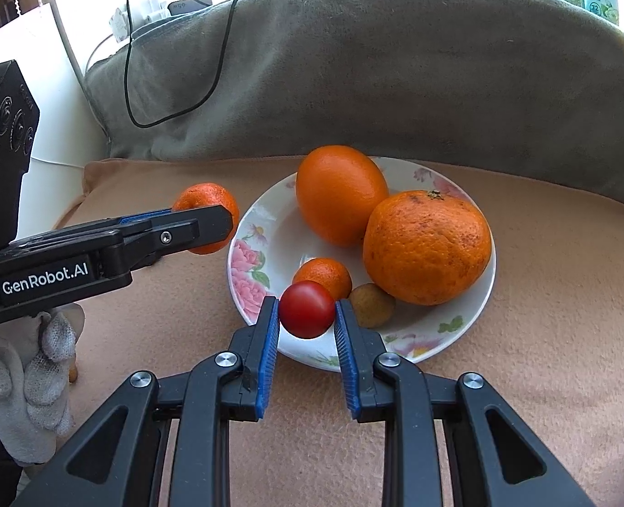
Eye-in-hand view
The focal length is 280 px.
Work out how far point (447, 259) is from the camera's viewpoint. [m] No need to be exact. Looks like 0.11 metres.
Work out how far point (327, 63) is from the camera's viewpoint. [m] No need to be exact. Looks like 0.18 metres.
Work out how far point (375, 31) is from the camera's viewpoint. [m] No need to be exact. Looks like 0.15 metres.
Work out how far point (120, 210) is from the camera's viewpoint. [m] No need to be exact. Looks like 0.31 metres.
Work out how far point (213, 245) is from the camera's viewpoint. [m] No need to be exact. Looks like 0.14 metres.
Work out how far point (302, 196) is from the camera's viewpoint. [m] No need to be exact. Looks like 0.19 metres.
